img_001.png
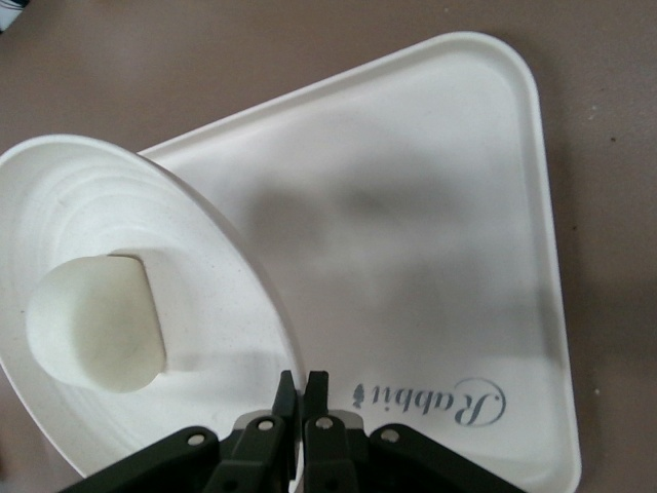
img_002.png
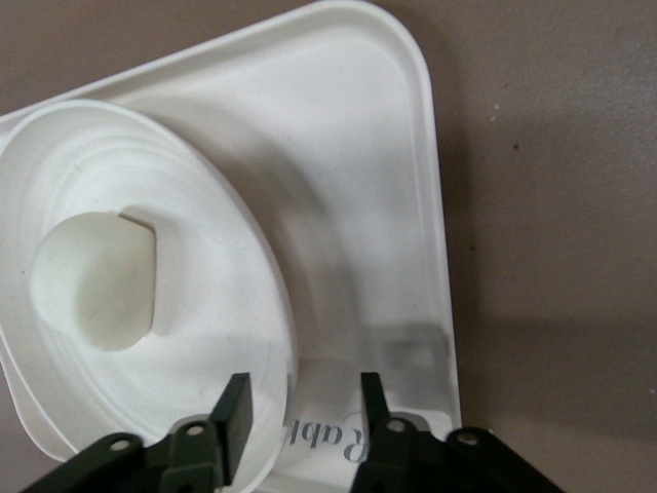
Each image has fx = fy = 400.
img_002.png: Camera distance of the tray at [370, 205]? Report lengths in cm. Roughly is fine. about 15 cm
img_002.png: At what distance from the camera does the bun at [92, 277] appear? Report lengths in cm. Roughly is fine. about 17 cm
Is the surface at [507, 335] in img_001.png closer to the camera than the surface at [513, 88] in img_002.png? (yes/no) no
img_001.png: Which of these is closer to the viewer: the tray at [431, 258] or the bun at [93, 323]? the bun
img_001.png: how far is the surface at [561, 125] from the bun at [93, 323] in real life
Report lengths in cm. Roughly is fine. about 21 cm
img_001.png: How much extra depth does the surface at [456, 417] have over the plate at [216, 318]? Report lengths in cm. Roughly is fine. about 3 cm
